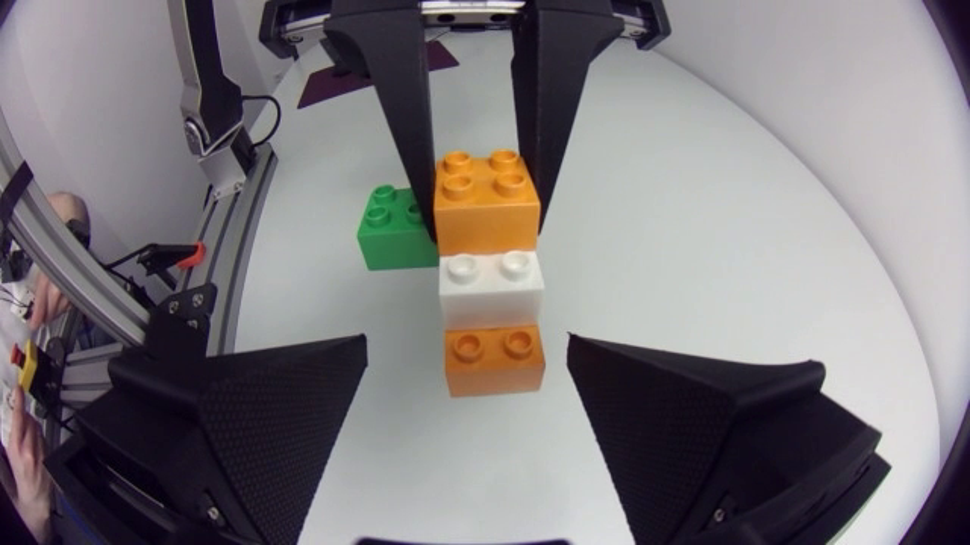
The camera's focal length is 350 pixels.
Question: I'm about to grab the small orange brick at (493, 356). How wide is it in meters? No need to be exact.
Answer: Around 0.03 m, I'd say.

Question: Order the long green brick at (396, 242) and the small orange brick at (493, 356) by distance to the camera: which is closest?
Answer: The small orange brick is closest.

Question: What's the orange-brown brick at (487, 199)'s width in meters? No need to be exact.
Answer: The orange-brown brick at (487, 199): about 0.03 m.

Question: How far away from the viewer does the orange-brown brick at (487, 199) sit in meters? No need to be exact.
Answer: The orange-brown brick at (487, 199) sits about 0.10 m away.

